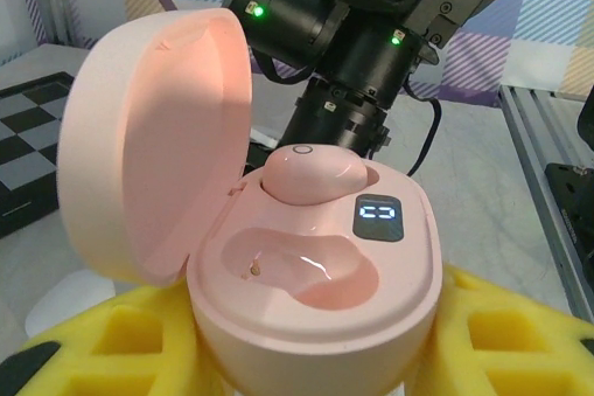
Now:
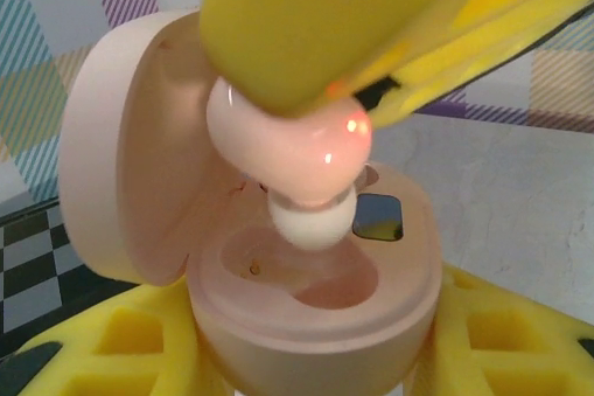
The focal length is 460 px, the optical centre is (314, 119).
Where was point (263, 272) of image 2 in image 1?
moved
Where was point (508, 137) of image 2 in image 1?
hidden
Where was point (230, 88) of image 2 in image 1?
moved
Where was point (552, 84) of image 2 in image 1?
hidden
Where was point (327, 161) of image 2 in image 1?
moved
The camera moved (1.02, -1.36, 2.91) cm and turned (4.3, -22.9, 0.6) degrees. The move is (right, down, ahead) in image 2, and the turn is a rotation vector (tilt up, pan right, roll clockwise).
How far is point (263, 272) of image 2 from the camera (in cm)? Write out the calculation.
In image 1: it moved, so can't triangulate
Estimated depth ≈ 6.8 cm
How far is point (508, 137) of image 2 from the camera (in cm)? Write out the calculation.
In image 1: hidden, so can't triangulate
Estimated depth ≈ 56.8 cm
